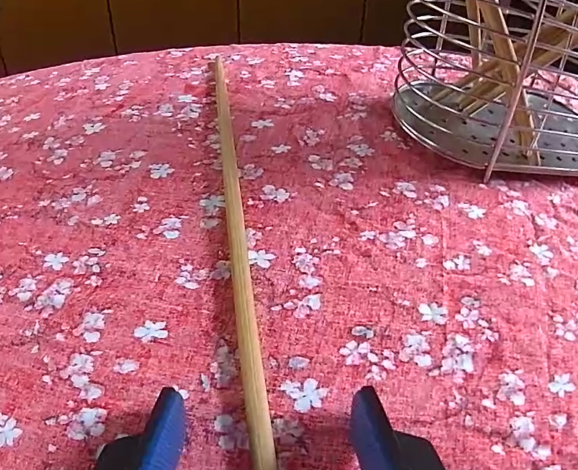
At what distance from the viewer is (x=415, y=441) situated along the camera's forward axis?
8.6cm

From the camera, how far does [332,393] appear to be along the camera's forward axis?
12.3 centimetres

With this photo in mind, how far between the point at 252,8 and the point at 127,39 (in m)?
0.37

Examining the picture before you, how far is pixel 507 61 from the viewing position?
0.17m

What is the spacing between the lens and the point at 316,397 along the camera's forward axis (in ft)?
0.40

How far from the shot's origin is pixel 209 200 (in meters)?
0.18

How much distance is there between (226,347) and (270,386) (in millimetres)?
19

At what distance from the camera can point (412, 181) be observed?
0.20 m

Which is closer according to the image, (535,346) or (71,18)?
(535,346)

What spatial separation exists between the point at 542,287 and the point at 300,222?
9.8 cm

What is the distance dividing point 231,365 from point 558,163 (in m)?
0.19

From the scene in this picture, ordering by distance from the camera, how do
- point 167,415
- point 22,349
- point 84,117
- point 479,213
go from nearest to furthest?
point 167,415
point 22,349
point 479,213
point 84,117

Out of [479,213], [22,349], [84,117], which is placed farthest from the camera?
[84,117]

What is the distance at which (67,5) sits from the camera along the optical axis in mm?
1049

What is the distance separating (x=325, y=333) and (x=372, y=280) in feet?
0.09

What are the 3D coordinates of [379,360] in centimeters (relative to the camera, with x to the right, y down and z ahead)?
(2.8, 3.7, 13.2)

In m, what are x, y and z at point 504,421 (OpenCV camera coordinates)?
(0.066, 0.054, 0.117)

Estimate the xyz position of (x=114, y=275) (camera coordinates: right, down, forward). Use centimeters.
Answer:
(-6.1, 1.3, 15.1)

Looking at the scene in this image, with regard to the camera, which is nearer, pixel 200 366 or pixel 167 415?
pixel 167 415

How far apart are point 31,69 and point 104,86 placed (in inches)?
47.13

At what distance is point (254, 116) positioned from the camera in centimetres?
22.7

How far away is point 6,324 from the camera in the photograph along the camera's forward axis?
13.3cm
